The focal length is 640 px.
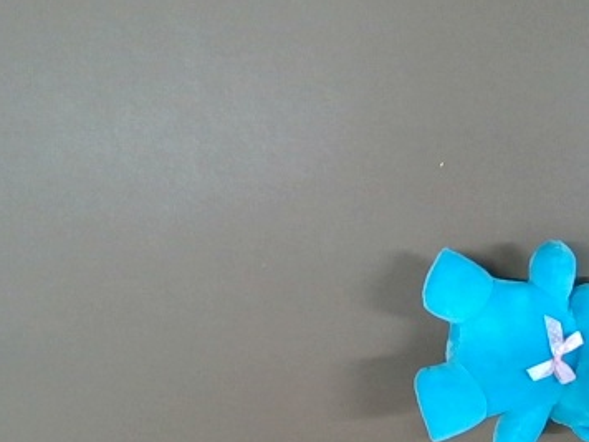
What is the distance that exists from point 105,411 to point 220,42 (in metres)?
0.33

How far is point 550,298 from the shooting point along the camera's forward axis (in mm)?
486

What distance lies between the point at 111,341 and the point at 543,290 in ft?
1.21

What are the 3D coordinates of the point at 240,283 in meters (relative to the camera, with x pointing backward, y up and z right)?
(-0.554, -0.055, -0.045)

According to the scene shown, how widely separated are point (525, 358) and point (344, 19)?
0.30 m

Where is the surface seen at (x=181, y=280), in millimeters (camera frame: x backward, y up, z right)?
(-560, -52, -96)

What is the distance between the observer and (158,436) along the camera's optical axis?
1.878 ft

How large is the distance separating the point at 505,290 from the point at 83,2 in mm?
410

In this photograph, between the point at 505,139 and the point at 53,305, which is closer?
the point at 505,139

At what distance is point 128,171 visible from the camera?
1.838ft

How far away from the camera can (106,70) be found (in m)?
0.56

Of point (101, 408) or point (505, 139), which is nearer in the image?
point (505, 139)

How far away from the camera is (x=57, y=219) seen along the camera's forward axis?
572mm

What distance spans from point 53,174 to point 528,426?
1.463 feet

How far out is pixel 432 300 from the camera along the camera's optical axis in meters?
0.49

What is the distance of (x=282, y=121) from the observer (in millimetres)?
540

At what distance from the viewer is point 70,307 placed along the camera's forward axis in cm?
57.5

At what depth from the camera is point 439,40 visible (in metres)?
0.52

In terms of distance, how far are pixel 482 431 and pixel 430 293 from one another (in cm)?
16.5

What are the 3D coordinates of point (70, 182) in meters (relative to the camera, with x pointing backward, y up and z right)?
(-0.568, 0.030, -0.187)
